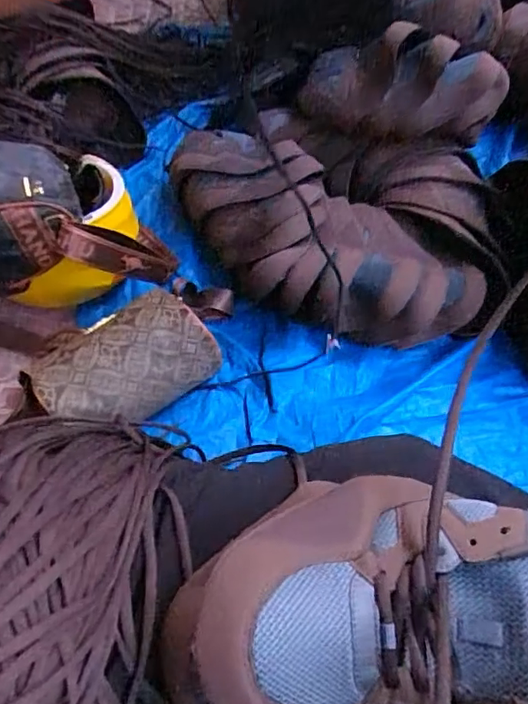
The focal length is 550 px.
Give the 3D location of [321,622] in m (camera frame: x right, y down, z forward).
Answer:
(0.026, 0.122, 0.251)

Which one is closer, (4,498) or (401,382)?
(4,498)

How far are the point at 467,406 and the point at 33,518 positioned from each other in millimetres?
570

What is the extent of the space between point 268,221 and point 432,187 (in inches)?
8.97

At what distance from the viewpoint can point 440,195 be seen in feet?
2.425

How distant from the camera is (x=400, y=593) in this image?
257mm

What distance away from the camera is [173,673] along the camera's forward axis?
308mm

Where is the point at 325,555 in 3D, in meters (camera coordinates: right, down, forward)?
(0.030, 0.100, 0.273)

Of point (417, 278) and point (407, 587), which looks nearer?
point (407, 587)

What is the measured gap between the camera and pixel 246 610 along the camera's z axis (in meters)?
0.266

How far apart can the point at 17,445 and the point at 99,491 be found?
6.0cm

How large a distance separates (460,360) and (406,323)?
0.291 ft

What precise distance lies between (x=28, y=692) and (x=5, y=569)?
0.188ft

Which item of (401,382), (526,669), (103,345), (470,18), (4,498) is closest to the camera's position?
(526,669)

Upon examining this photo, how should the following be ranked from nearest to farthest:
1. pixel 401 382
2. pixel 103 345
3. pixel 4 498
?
pixel 4 498 < pixel 103 345 < pixel 401 382

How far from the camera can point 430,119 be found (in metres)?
0.769

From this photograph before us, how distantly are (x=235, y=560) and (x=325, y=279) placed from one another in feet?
1.567

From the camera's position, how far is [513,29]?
98.1 centimetres

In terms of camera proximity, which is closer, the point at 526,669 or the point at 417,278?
the point at 526,669

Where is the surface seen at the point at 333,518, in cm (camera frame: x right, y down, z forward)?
(3.6, 8.6, 28.4)

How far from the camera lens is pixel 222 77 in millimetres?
902

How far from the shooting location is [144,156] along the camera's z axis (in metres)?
0.959

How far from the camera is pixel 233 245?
30.92 inches
